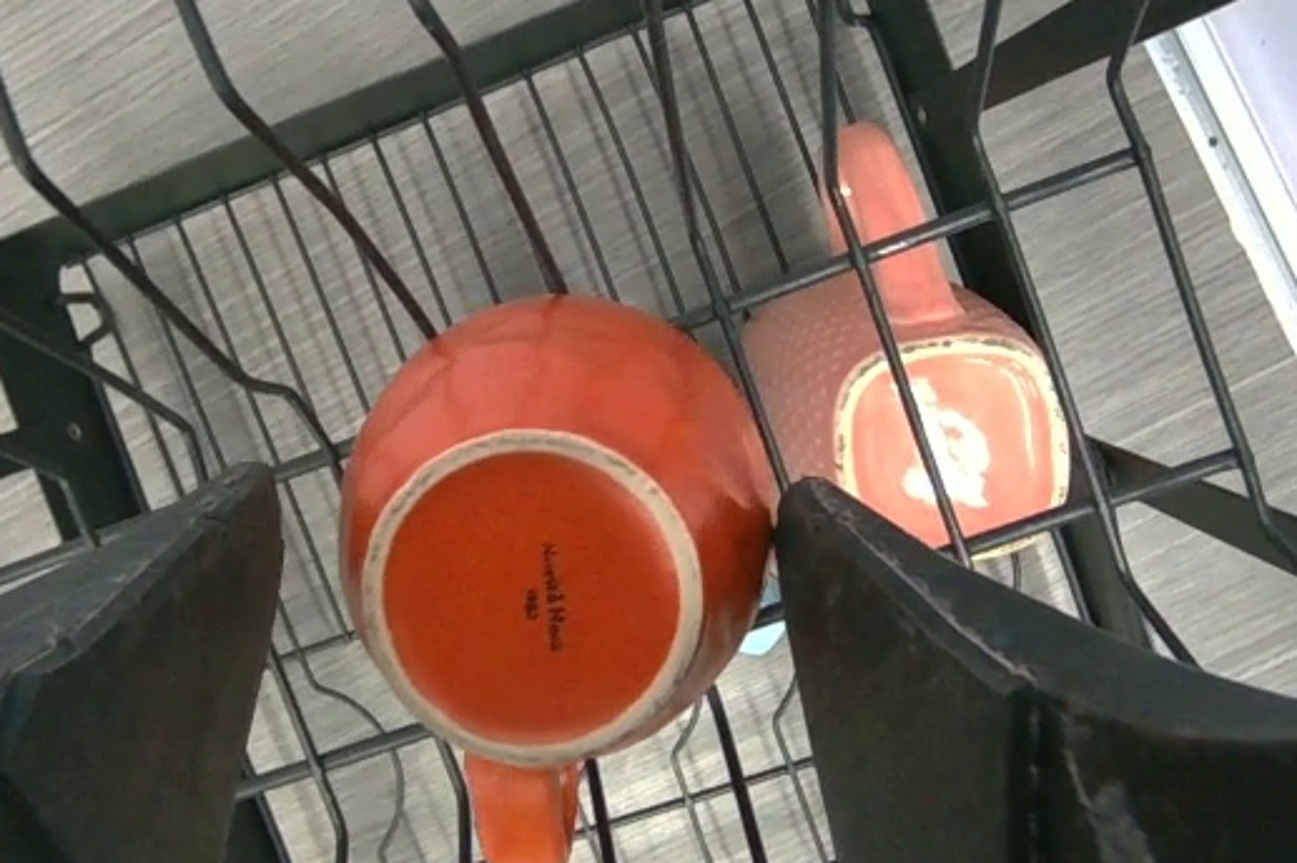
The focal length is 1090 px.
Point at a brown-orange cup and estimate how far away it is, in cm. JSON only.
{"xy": [555, 472], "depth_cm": 11.9}
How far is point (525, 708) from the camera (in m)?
0.121
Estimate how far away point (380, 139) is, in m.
0.354
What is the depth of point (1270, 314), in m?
0.348
